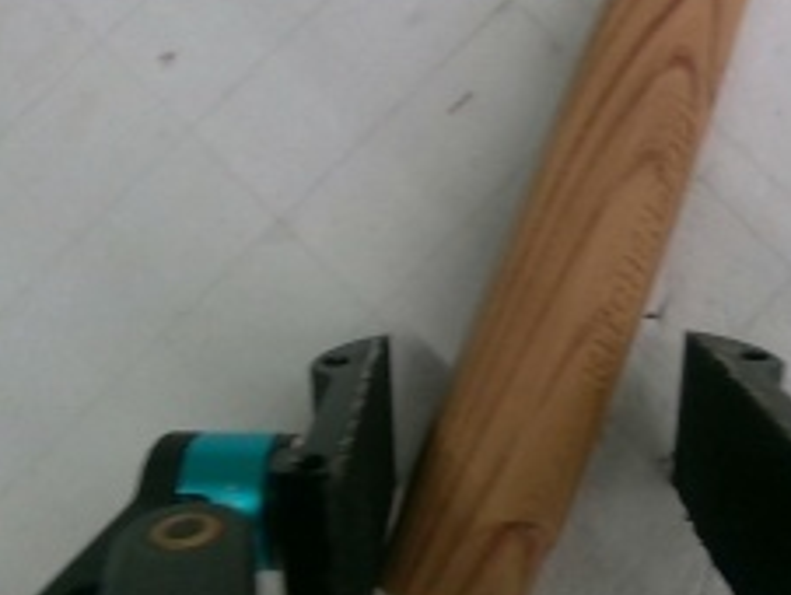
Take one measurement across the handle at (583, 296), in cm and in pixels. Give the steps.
Real size ≈ 1.8 cm
Edge pixels: (502, 266), (640, 318)
Apparent size = √((640 - 502)² + (318 - 266)²) = 147 px
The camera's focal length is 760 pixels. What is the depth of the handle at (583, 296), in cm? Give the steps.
Distance from the camera = focal length · real size / apparent size = 760 · 1.8 / 147 = 9.3 cm
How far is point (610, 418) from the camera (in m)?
0.107
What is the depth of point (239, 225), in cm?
10.6
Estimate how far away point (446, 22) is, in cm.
10.7
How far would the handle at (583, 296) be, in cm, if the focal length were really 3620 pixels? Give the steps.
Distance from the camera = focal length · real size / apparent size = 3620 · 1.8 / 147 = 44.3 cm
